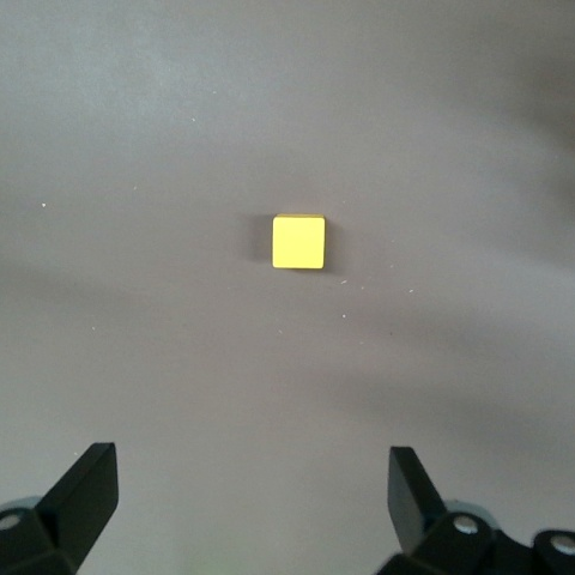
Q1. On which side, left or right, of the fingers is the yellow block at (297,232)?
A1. right

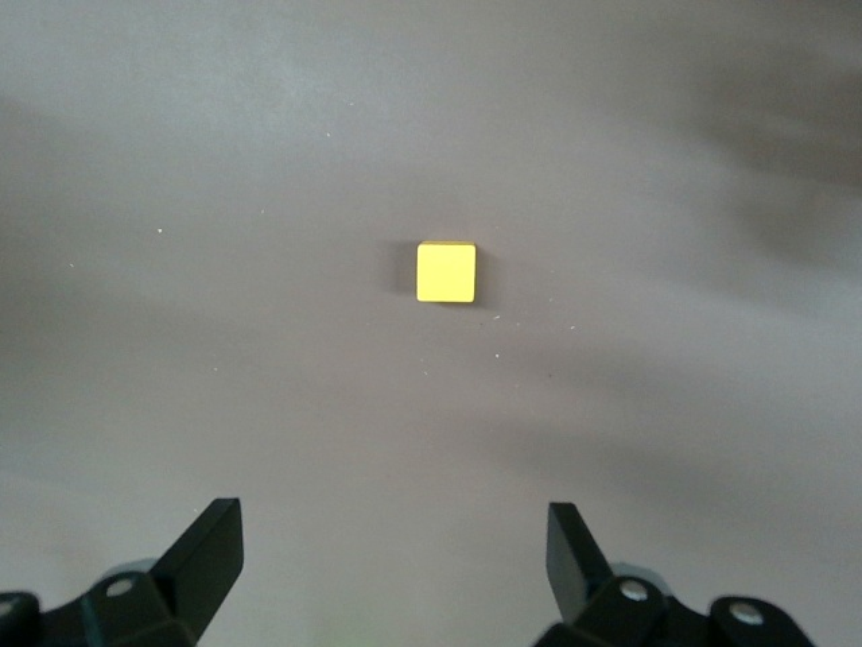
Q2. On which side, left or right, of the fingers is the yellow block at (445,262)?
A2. right

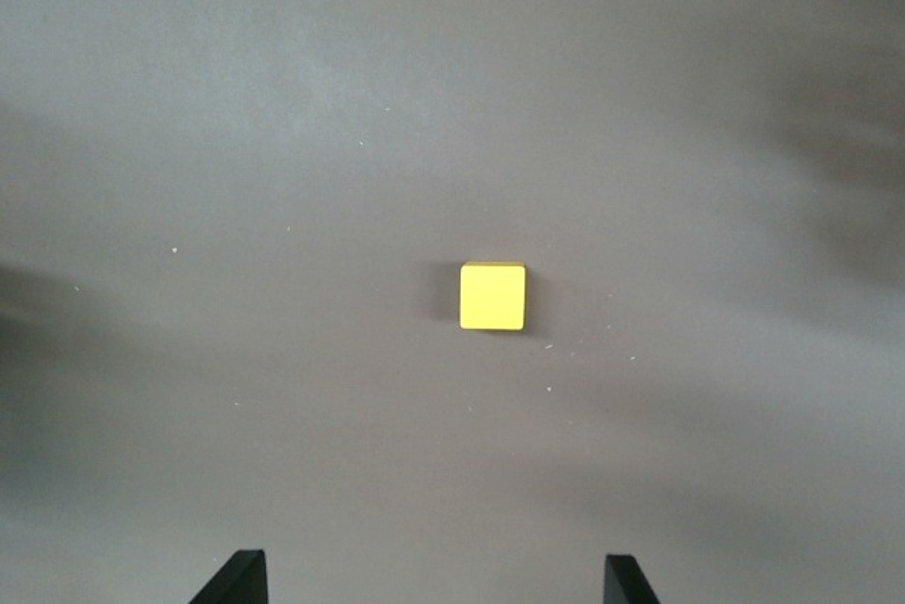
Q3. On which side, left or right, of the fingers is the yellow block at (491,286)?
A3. right

